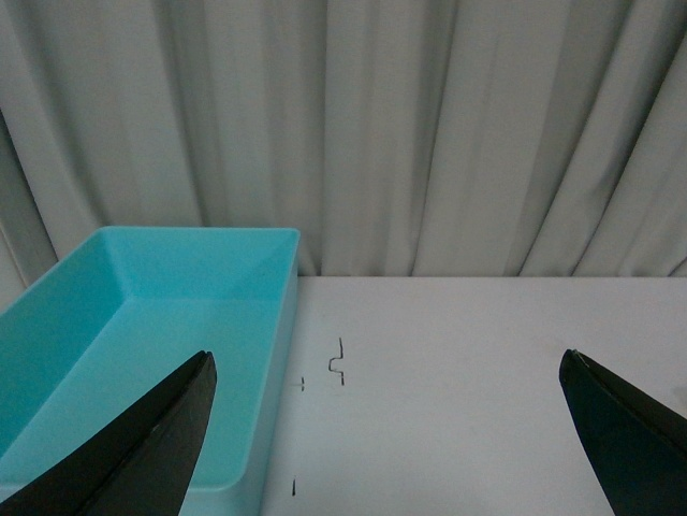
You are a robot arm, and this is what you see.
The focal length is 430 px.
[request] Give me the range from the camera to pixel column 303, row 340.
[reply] 48.8 centimeters
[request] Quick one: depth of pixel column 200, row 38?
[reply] 43.1 centimeters
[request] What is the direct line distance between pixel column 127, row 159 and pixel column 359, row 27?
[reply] 30.1 centimeters
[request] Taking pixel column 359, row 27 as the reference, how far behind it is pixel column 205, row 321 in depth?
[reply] 9.6 centimeters
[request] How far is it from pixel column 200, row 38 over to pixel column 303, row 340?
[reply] 33.5 centimeters
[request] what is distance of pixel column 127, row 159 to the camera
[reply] 49.8 centimeters
